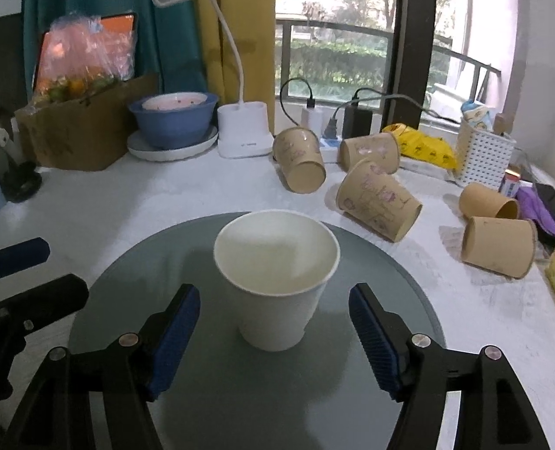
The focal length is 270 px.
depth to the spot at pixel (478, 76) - 56 inches
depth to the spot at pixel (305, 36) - 60 inches
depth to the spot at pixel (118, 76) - 15 inches
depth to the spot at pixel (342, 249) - 11 inches
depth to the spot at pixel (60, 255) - 9 inches
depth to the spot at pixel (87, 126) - 13 inches
